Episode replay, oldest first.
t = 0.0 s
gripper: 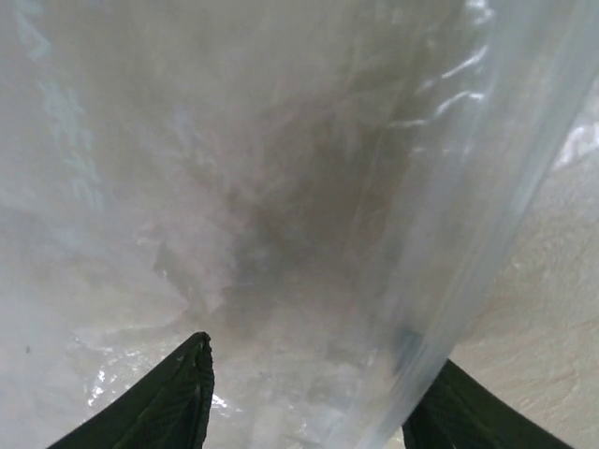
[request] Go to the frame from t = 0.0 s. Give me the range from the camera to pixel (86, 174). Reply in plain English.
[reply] 3.4 in, roughly.
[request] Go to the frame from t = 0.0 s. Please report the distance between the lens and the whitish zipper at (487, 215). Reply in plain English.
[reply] I'd say 2.8 in.
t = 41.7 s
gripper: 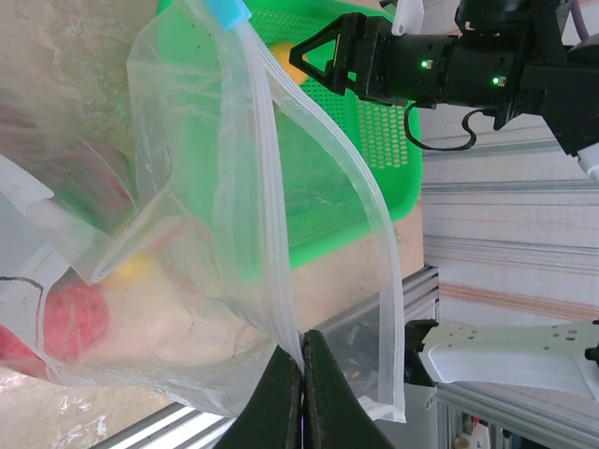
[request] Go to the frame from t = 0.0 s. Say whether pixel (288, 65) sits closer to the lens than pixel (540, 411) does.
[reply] yes
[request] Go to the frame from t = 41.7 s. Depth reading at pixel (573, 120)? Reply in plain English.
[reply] I'd say 10.4 in.
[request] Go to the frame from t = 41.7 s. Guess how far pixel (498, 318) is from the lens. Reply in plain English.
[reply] Roughly 29.1 in from the viewpoint.
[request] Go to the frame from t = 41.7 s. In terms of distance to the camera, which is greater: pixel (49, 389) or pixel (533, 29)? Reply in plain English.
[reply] Pixel (49, 389), I'd say.
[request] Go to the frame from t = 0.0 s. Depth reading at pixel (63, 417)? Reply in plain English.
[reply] It's roughly 6.4 in from the lens.
